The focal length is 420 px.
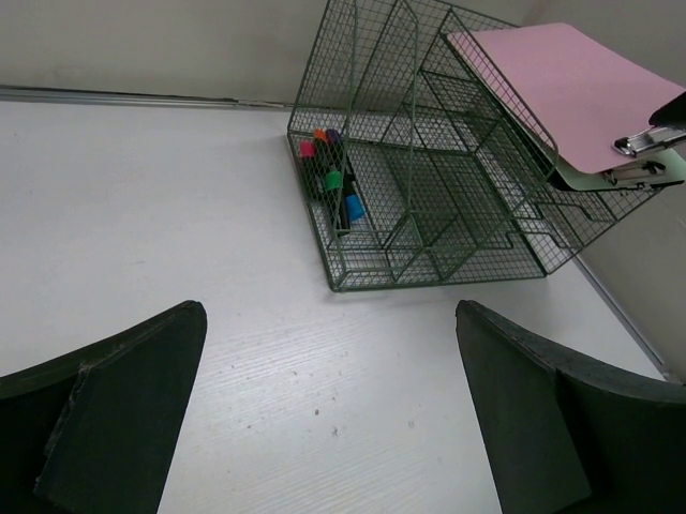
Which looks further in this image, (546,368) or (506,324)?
(506,324)

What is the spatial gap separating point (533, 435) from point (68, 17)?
0.66 meters

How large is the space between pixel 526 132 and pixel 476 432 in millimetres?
348

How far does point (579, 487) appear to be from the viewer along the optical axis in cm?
7.4

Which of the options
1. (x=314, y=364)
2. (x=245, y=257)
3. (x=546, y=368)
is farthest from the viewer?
(x=245, y=257)

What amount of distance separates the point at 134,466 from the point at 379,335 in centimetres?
42.5

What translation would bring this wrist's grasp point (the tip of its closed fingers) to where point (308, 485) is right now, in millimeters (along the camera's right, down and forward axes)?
(-29, 191, 238)

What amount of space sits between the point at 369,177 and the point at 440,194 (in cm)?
13.3

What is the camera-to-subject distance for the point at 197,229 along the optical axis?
508mm

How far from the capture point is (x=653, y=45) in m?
0.66

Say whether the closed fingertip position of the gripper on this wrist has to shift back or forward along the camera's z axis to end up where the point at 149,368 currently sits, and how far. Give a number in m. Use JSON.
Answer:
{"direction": "back", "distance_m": 0.042}

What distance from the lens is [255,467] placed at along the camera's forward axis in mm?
381

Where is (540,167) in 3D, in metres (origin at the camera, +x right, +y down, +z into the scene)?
(0.216, -0.106, 0.462)

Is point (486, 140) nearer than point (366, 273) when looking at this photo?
No

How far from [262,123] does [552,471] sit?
0.67m

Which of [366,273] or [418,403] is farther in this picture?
[366,273]

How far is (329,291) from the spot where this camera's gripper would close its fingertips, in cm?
37.6

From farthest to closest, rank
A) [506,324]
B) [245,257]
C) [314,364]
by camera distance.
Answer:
[245,257] > [314,364] > [506,324]

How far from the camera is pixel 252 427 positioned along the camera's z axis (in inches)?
15.74

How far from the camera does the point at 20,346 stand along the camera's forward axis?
1.218 ft

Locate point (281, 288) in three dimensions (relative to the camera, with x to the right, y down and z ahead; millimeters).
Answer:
(-77, 30, 502)

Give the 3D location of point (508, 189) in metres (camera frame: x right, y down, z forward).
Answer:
(0.314, -0.143, 0.806)

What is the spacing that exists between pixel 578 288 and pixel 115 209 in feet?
2.34

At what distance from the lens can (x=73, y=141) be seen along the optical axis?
0.52m

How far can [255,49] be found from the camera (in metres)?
0.65

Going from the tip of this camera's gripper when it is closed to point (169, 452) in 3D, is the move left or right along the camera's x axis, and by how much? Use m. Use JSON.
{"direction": "left", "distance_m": 0.045}

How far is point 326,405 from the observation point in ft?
1.44
